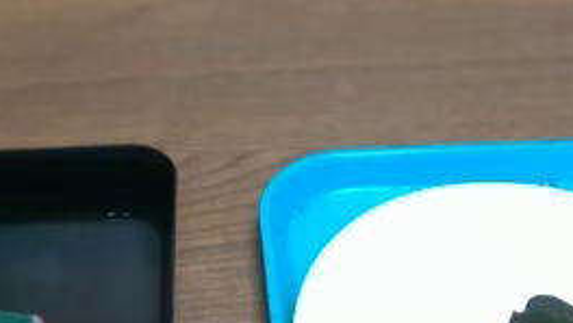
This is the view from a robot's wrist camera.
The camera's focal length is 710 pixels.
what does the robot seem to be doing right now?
it's hard to tell from this one photo, but it may be moving things between the two trays or onto the white plate.
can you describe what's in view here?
a black tray or bin sits on the left and a bright blue tray with a white round plate-like thing in it sits on the right, both on a brown wood-grain surface. there's a bit of something teal at the bottom left corner and something dark at the bottom right, both cut off by the edge of the photo.
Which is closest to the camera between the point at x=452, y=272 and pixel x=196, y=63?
point at x=452, y=272
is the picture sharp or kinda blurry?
it's fairly soft and blurry.
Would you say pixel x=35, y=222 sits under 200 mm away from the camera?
No.
